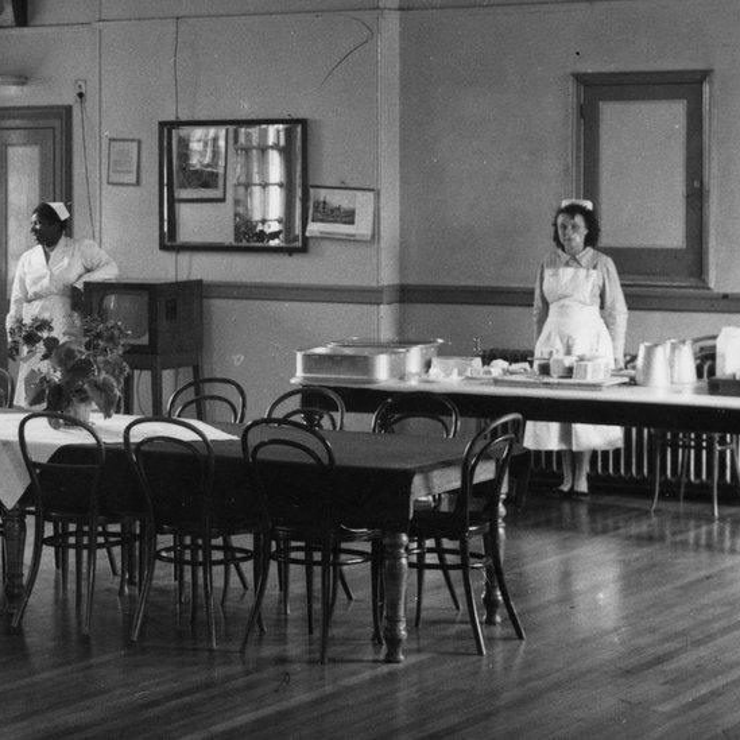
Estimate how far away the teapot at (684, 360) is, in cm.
885.9
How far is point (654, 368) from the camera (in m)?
8.773
